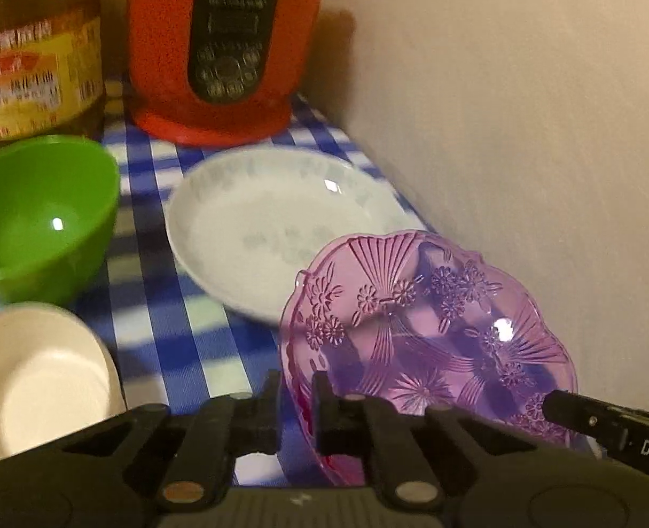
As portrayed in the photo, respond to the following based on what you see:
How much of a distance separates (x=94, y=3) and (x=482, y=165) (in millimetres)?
417

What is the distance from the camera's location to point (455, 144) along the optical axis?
0.368 meters

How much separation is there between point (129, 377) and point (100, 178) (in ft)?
0.487

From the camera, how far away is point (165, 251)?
305mm

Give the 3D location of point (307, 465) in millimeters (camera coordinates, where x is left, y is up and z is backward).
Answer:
(9, -122, -219)

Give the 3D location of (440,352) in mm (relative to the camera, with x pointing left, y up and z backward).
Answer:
(-72, -54, -234)

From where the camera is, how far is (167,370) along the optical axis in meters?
0.239

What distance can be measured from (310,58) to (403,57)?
0.196 m

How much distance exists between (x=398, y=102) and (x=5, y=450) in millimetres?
481

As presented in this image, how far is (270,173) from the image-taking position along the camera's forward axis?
376 mm

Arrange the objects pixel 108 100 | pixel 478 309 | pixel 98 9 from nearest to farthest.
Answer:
1. pixel 478 309
2. pixel 98 9
3. pixel 108 100

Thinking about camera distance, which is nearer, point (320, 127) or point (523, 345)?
point (523, 345)

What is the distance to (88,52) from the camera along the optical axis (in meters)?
0.312

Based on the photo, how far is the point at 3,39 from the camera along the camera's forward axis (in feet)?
0.730

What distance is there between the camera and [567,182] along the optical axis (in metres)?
0.275

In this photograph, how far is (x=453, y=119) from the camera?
36.2 cm

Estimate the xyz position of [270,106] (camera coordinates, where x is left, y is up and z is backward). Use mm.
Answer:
(59, 179, -422)

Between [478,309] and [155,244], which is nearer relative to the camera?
[478,309]

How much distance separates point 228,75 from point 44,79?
18.5 centimetres

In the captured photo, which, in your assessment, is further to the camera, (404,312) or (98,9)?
(98,9)

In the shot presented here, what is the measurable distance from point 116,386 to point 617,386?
36.7 centimetres

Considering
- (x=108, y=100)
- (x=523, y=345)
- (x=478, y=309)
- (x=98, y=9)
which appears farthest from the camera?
(x=108, y=100)

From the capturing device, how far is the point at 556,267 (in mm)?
300
